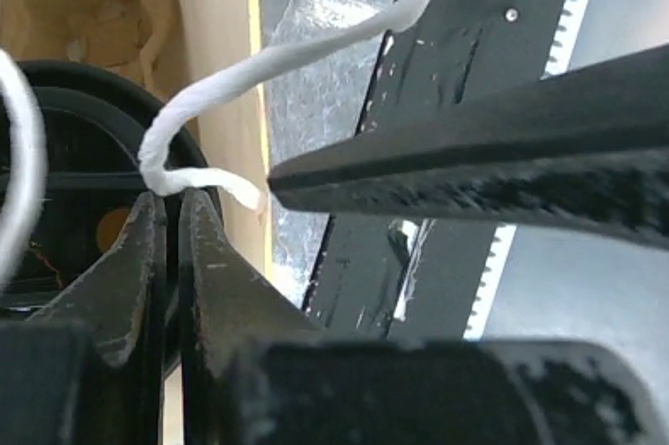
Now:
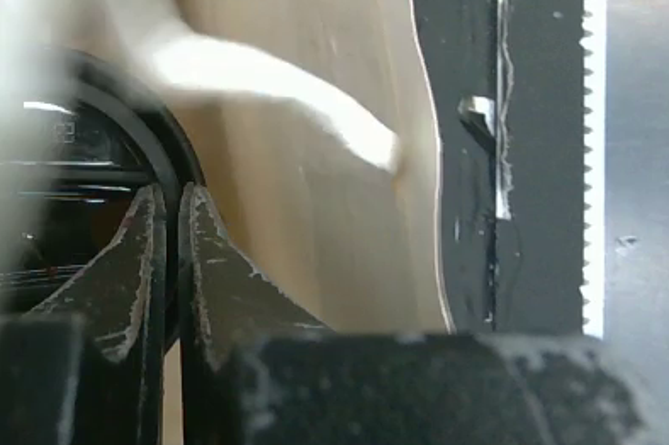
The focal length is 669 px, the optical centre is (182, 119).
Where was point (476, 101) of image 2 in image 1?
[404, 224]
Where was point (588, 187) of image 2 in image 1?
[474, 313]
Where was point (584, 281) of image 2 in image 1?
hidden
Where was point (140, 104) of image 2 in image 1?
moved
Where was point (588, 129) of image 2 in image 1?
[487, 269]
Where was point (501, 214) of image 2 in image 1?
[398, 316]
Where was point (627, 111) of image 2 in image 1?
[524, 263]
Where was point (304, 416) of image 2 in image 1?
on the gripper
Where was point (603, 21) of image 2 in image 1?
hidden
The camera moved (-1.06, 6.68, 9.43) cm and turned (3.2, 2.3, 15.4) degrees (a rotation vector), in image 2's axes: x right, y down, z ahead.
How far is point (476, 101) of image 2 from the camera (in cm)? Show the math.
In image 1: (404, 224)
Lens distortion: small
Without the rotation = (404, 224) rotated by (-3.2, -2.3, -15.4) degrees = (401, 201)
Shift in y = 201 − 101 = 100 px
Pixels from centre = 201 − 119 = 82 px
Depth = (focal length × move down − pixels from centre × move ahead) / shift = (669 × 6.68 − 82 × 9.43) / 100 = (4468.92 − 773.26) / 100 = 3695.66 / 100 = 37.0 cm
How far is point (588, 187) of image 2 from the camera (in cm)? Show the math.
In image 1: (474, 313)
Lens distortion: small
Without the rotation = (474, 313) rotated by (-3.2, -2.3, -15.4) degrees = (492, 268)
Shift in x = 492 − 588 = -96 px
Pixels from centre = 492 − 182 = 310 px
Depth = (focal length × move right − pixels from centre × move ahead) / shift = (669 × (-1.06) − 310 × 9.43) / (-96) = (-709.14 − 2923.3) / (-96) = -3632.44 / (-96) = 37.8 cm
